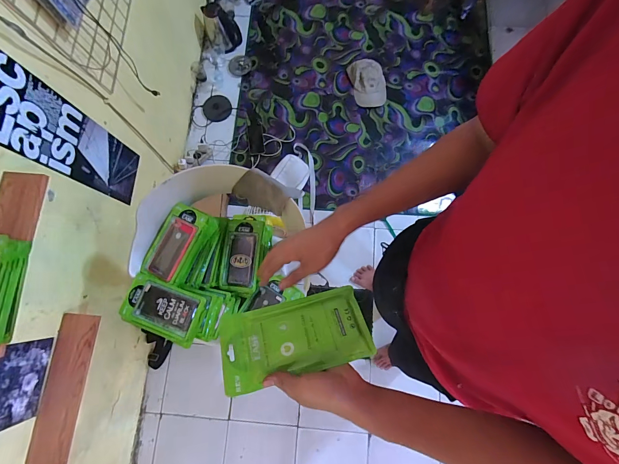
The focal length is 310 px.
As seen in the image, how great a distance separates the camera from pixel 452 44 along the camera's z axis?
5.436ft

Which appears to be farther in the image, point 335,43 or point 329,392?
point 335,43

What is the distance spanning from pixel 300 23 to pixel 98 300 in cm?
167.7

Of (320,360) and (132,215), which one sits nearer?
(320,360)

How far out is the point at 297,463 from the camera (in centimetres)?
128.6

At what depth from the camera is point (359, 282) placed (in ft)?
4.51

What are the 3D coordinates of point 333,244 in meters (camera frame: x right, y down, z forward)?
(0.033, 0.017, 0.434)

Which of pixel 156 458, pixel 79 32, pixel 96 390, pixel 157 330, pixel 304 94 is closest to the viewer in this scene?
pixel 157 330

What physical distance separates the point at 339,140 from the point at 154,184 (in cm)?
88.7

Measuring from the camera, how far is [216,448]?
131.5 cm

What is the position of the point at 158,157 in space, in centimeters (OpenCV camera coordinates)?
(-64.9, -32.1, 132.3)

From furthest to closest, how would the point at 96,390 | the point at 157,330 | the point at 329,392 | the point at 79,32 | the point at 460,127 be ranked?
the point at 96,390 → the point at 79,32 → the point at 157,330 → the point at 460,127 → the point at 329,392

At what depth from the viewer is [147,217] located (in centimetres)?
80.8

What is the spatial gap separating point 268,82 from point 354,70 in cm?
46.9

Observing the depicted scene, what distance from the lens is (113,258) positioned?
1.08 meters

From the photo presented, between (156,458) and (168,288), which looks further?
(156,458)

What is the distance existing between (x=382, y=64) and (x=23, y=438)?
202.3cm

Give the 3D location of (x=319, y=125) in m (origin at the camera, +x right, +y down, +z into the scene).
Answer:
(0.054, -0.554, 1.593)

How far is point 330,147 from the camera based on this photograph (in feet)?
5.09

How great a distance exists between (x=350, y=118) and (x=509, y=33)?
38.68 inches

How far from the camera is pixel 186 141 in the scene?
151.5 centimetres

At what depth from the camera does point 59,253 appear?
86.7cm

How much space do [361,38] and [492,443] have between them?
74.66 inches
